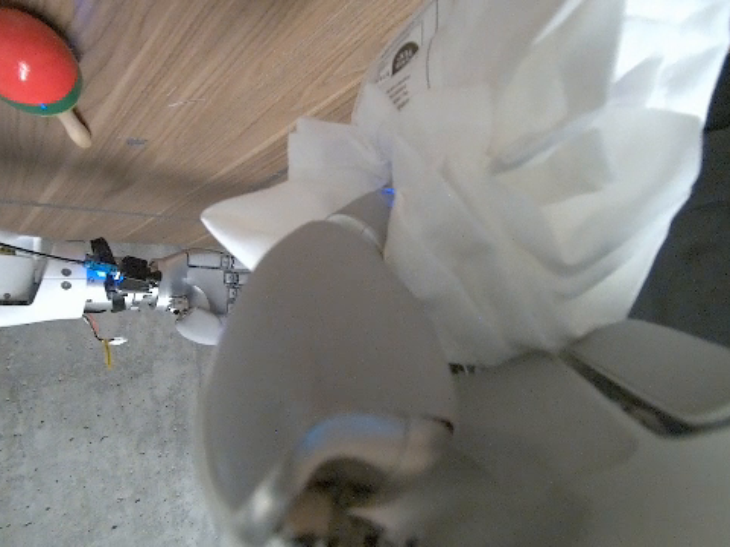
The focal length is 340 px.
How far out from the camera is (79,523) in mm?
644

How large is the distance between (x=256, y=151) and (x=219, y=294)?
0.19m

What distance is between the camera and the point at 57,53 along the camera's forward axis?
23.0 cm

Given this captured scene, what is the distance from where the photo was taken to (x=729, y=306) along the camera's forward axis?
1.762ft

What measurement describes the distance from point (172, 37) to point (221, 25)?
41 millimetres

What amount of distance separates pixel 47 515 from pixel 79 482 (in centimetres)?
6.3

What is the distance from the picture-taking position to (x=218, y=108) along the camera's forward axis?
0.38 meters

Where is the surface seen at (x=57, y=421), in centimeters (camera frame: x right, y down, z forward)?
(-62.7, 27.8, 65.0)

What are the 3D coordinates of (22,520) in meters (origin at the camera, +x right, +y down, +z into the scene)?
(-0.635, 0.421, 0.581)

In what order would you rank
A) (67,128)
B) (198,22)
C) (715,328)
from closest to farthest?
(198,22)
(67,128)
(715,328)

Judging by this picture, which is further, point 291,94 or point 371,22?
point 291,94

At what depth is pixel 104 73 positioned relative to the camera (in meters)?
0.30

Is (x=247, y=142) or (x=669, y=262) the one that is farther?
(x=669, y=262)

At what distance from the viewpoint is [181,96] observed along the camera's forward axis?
345 millimetres

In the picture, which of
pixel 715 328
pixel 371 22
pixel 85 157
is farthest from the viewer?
pixel 715 328

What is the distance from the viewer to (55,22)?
9.58 inches

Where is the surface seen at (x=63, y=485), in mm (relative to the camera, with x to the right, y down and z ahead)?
(-606, 392, 636)

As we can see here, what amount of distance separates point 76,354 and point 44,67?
0.69m

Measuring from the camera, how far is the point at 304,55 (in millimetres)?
324

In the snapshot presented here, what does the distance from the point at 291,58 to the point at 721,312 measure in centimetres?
70.3

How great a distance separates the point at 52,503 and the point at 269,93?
0.82m

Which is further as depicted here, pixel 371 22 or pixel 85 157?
pixel 85 157

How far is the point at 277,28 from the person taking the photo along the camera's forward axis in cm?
28.8
